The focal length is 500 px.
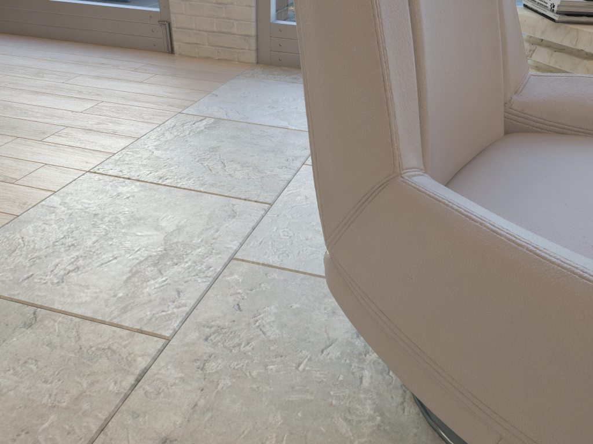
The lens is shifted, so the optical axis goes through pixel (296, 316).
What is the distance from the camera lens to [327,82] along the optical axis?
2.18 ft

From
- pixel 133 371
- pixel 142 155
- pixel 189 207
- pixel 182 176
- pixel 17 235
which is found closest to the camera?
pixel 133 371

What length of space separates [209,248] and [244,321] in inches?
13.4

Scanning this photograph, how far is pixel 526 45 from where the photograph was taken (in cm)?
185

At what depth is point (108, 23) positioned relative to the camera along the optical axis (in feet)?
10.5

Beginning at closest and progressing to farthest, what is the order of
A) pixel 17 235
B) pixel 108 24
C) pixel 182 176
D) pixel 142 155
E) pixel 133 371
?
pixel 133 371 → pixel 17 235 → pixel 182 176 → pixel 142 155 → pixel 108 24

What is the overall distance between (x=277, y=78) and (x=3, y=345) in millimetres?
2294

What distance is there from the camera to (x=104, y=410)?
980 mm

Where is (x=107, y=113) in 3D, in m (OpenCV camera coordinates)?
(-0.86, -0.92, 2.29)

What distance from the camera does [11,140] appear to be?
200cm

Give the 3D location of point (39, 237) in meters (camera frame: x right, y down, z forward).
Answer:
(-0.74, -0.23, 1.46)

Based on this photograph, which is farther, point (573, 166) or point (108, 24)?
point (108, 24)

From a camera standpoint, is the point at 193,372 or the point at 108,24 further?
the point at 108,24

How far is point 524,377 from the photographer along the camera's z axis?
0.54m

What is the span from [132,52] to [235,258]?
2.45 meters

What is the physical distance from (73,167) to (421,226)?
161 centimetres

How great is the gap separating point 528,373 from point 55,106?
97.5 inches

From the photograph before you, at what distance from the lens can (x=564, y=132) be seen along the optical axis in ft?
3.39

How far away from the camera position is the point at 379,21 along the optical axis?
61 centimetres

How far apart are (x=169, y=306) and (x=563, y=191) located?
2.86 feet

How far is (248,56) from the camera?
119 inches

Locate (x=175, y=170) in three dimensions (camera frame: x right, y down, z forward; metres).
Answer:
(-0.44, -0.53, 1.84)

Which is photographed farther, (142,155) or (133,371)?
(142,155)
